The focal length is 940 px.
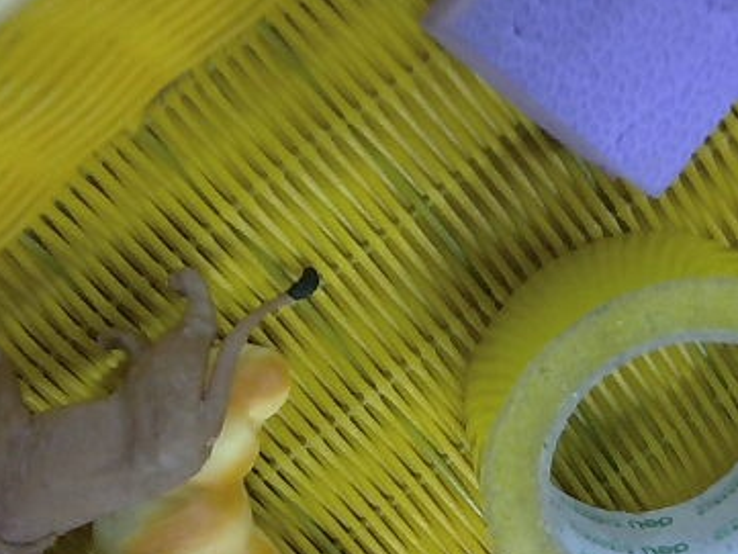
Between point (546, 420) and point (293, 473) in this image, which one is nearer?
point (546, 420)

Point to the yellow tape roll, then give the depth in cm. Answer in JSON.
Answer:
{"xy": [669, 279], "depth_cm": 22.2}

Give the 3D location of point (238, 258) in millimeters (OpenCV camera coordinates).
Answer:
(-37, -5, 273)

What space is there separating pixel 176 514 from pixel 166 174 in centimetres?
9.2

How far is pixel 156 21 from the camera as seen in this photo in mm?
224

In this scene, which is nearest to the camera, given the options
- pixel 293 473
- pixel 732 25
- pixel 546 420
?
pixel 732 25

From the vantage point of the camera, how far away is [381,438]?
28.8cm

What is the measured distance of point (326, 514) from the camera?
299 millimetres

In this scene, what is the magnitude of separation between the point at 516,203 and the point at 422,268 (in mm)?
33

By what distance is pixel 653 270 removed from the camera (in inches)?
8.99

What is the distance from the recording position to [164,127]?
0.859 feet

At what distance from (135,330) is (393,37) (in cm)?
10.9

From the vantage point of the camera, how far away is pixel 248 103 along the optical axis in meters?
0.260

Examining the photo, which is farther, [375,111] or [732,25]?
[375,111]

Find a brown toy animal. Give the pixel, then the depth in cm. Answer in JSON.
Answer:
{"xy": [39, 473], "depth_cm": 23.2}

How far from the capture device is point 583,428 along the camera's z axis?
28.6 centimetres

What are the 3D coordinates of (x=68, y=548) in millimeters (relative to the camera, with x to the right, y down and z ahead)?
(-88, 80, 288)

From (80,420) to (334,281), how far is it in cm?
7.8

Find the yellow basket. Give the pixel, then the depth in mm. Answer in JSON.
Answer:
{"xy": [101, 107], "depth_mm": 240}

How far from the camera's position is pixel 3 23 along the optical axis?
0.195 m
